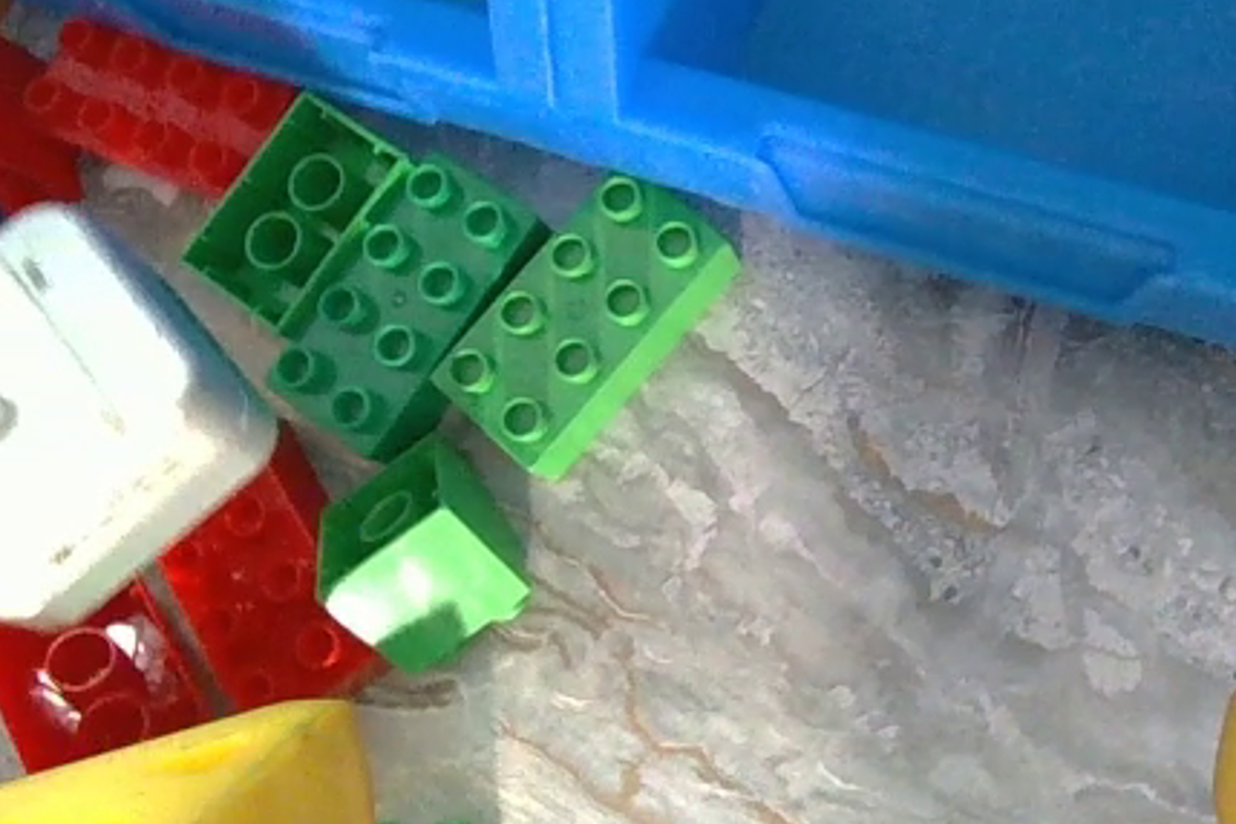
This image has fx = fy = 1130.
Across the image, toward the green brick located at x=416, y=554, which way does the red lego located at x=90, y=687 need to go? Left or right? right
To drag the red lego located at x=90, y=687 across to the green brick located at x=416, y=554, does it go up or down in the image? up
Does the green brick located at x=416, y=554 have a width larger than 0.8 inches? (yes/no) yes
